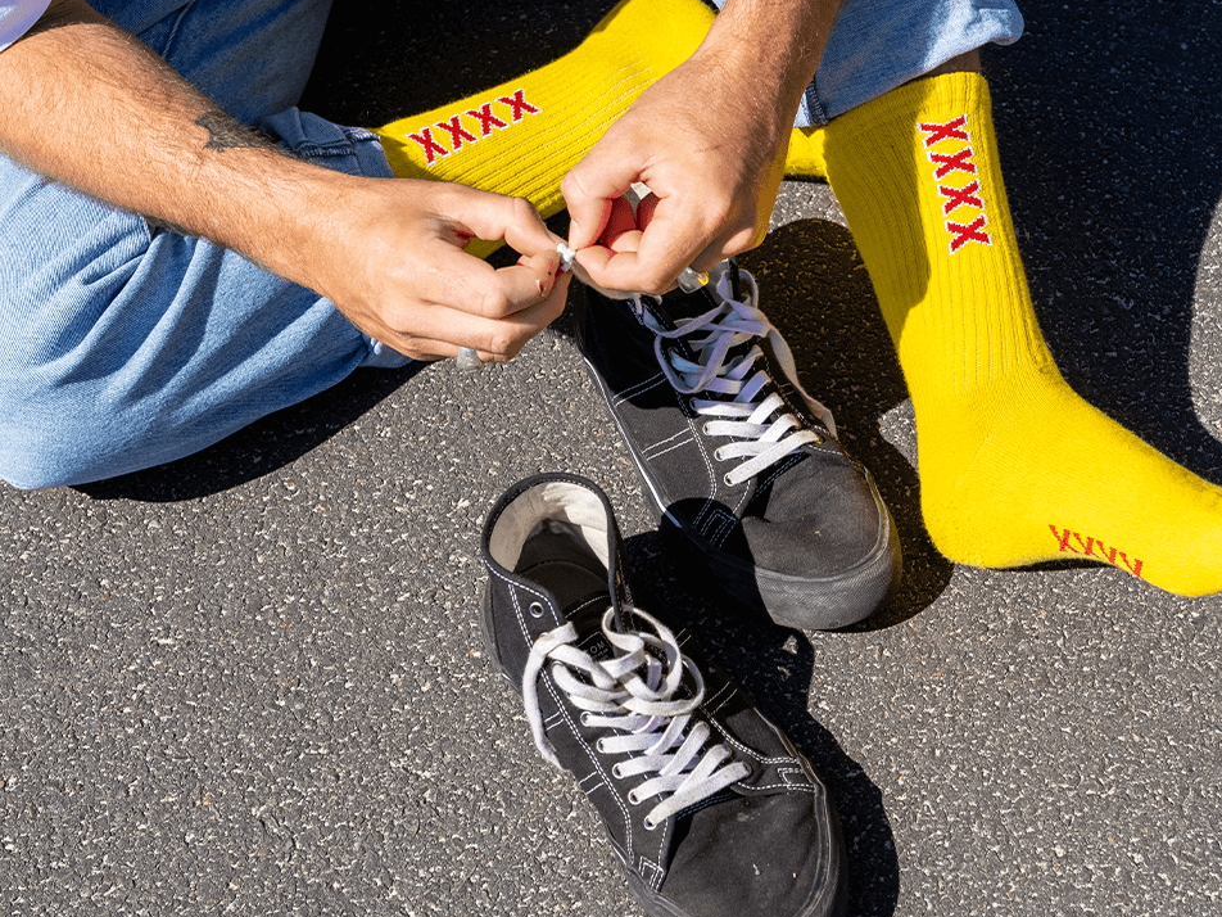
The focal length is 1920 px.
What would you say the width of the yellow sock at x=1012, y=380 is?
Answer:
9.2 centimeters
Depth reading at the yellow sock at x=1012, y=380?
Answer:
108.6 centimeters
